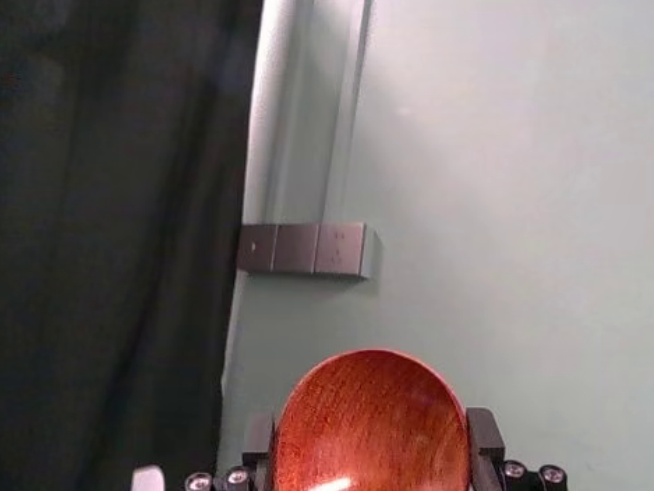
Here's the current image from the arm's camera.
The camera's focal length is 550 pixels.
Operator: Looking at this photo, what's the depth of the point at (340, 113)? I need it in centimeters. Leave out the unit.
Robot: 100.9
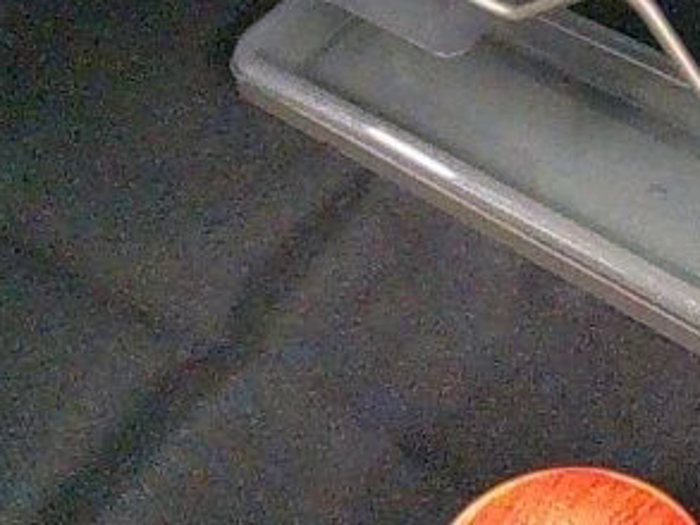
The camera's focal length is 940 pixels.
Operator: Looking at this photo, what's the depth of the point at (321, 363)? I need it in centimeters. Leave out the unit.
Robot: 23.3
